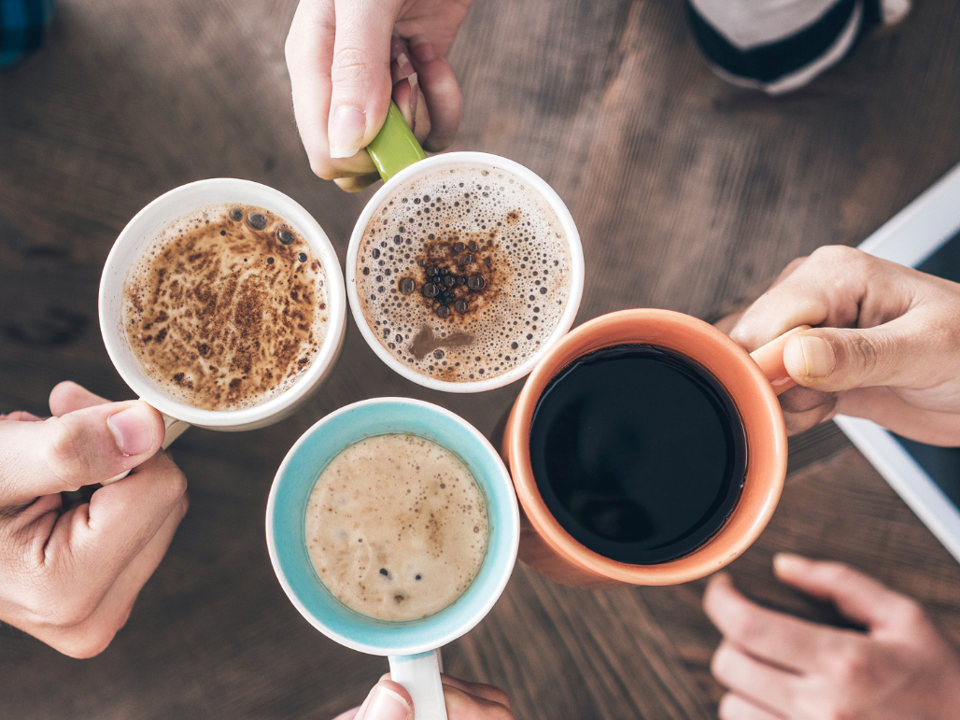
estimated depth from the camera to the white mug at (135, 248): 14 in
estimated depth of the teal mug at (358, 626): 14 in
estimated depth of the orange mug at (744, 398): 13 in
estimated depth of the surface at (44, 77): 20 in
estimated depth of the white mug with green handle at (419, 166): 14 in
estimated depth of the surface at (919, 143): 20 in
